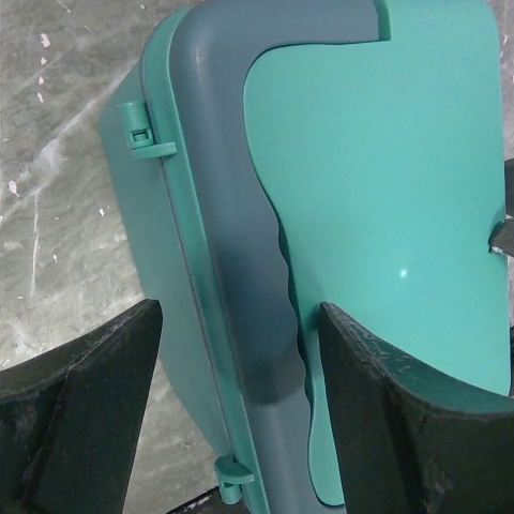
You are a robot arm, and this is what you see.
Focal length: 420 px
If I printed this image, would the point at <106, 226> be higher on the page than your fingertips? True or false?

True.

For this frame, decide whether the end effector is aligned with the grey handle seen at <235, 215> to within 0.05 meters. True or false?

true

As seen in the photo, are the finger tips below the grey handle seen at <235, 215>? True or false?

True.

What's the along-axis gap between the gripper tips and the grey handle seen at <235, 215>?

Roughly 0.011 meters ahead of the tips.

